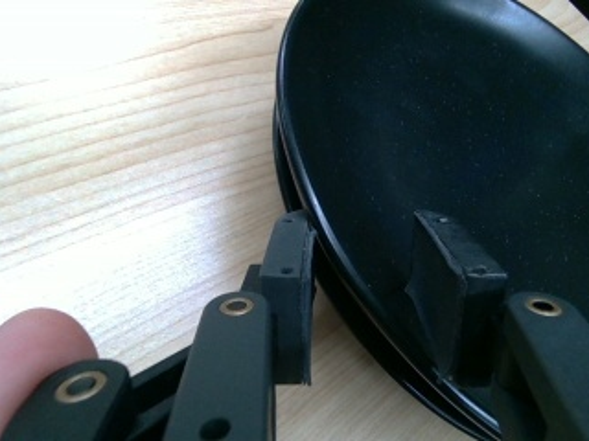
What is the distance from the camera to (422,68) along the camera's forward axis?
18.5 centimetres

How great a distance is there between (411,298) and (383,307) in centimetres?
1.4

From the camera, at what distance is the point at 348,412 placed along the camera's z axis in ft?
0.422

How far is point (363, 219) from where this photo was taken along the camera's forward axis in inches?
4.77

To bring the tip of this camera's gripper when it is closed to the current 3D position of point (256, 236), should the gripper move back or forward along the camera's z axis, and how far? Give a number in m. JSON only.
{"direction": "forward", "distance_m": 0.035}

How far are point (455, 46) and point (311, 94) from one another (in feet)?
0.359

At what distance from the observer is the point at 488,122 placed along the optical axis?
0.624 feet

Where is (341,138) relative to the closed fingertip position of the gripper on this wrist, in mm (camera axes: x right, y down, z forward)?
(-3, -36, 26)

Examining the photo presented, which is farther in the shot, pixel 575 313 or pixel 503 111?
pixel 503 111

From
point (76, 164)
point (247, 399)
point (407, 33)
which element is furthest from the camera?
point (407, 33)

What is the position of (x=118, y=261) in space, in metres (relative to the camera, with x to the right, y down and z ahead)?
(-0.054, 0.013, 0.129)

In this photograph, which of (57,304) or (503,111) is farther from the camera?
(503,111)

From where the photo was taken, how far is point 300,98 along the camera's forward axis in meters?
0.120

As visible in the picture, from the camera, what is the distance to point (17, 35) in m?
0.155

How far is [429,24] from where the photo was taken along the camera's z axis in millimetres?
190

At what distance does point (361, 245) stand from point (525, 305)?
49mm

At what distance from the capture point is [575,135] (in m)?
0.196

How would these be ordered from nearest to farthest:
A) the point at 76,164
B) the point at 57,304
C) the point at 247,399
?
the point at 247,399
the point at 57,304
the point at 76,164

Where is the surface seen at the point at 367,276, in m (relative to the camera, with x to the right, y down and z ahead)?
(0.017, 0.013, 0.092)

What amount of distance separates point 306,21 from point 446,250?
0.333ft

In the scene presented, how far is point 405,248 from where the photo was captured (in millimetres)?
127

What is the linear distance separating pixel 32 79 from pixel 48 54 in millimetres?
14

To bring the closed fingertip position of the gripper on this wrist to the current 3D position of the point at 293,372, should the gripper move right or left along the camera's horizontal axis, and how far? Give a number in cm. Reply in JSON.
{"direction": "left", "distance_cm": 2.0}

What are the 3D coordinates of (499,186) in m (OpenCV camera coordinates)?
(0.095, -0.016, 0.176)

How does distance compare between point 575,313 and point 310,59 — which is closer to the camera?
point 575,313

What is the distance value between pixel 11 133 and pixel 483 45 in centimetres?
20.9

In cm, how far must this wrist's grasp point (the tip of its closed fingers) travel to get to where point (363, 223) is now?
1.0
